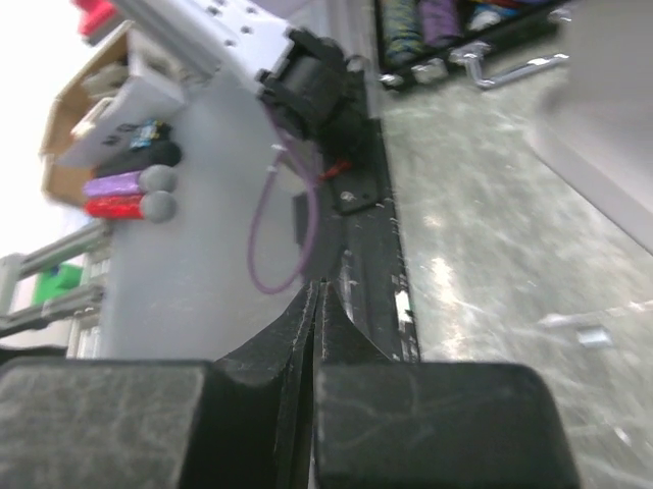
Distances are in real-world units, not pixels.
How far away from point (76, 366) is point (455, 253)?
0.374 metres

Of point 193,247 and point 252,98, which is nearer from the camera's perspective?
point 193,247

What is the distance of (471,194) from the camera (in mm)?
393

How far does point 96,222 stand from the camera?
2.281 ft

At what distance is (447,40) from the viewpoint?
0.421 metres

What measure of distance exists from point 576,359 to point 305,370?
30.5 centimetres

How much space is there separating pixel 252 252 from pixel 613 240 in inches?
14.90

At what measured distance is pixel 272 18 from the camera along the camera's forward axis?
0.356 m

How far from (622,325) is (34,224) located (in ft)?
7.933

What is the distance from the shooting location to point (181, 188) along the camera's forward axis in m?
0.633

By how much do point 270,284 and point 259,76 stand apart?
231mm

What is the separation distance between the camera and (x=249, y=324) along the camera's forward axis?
0.471m

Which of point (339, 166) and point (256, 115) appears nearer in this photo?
point (339, 166)

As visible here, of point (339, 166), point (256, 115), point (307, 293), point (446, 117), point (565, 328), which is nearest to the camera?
point (307, 293)

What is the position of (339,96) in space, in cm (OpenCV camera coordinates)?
(0.5, -14.4, 39.5)

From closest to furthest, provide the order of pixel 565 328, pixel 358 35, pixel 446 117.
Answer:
pixel 565 328
pixel 446 117
pixel 358 35

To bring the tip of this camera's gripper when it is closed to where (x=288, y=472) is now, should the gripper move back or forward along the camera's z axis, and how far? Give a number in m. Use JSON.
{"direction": "back", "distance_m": 0.076}

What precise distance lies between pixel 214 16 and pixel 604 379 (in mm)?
426

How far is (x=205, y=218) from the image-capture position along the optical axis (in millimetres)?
578

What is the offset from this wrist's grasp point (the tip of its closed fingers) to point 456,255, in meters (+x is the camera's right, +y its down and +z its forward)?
(0.122, -0.006, 0.230)

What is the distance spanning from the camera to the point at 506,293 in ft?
1.134

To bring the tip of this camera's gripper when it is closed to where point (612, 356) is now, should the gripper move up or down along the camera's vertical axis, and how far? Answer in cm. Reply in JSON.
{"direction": "down", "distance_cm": 6.6}

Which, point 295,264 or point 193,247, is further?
point 193,247

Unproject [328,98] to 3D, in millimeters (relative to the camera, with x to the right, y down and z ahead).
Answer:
(-6, -138, 384)

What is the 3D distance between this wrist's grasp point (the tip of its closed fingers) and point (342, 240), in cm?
29.9

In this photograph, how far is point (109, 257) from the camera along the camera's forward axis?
2.236ft

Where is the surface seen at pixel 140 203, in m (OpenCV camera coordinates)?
(-0.292, -0.059, 0.601)
